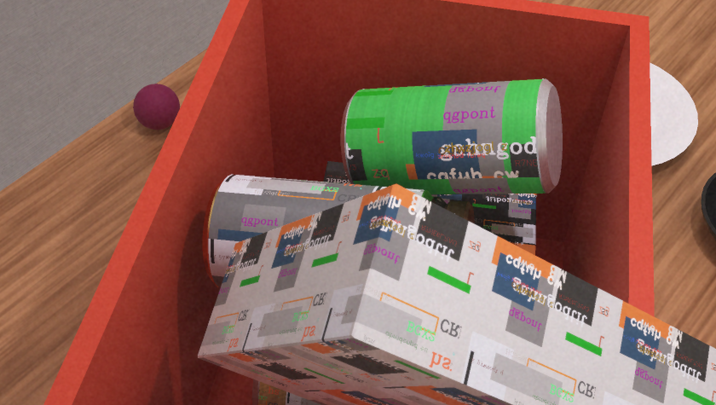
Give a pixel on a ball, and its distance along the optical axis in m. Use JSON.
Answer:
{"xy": [156, 107], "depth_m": 0.790}

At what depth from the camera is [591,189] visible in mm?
630

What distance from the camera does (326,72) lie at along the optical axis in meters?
0.655

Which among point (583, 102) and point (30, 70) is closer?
point (583, 102)

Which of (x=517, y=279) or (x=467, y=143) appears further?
(x=467, y=143)

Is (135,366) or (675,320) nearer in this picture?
(135,366)

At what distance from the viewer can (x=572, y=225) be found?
0.706m

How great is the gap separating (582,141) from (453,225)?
321 millimetres

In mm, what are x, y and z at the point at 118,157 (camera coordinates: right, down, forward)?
(-205, -39, 797)

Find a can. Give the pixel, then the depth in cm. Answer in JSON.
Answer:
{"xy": [455, 137], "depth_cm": 52.7}

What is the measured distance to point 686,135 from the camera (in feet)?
2.645

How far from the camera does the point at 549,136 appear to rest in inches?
20.55

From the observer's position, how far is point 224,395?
0.648 m

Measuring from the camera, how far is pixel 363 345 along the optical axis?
33.9 centimetres

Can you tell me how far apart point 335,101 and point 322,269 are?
0.314 m

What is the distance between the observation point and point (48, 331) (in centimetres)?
68.2

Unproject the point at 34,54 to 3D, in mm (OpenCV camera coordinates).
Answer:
(-654, -300, 1883)

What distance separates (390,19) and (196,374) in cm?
26.4

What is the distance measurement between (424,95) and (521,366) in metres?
0.218
